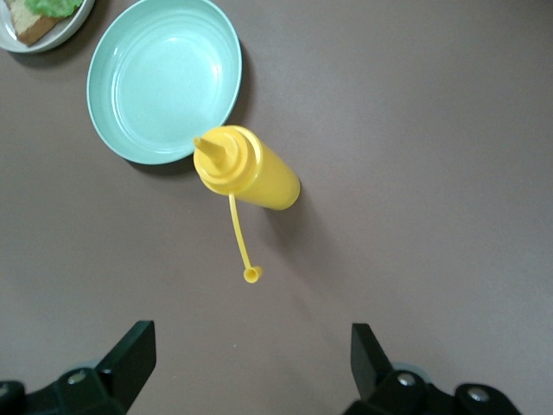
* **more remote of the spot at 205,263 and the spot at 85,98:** The spot at 85,98.
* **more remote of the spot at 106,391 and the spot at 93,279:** The spot at 93,279.
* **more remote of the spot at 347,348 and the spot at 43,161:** The spot at 43,161.
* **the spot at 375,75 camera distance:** 34.0 centimeters.
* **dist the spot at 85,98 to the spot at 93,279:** 23.4 centimeters.
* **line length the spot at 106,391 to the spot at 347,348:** 26.5 centimeters.
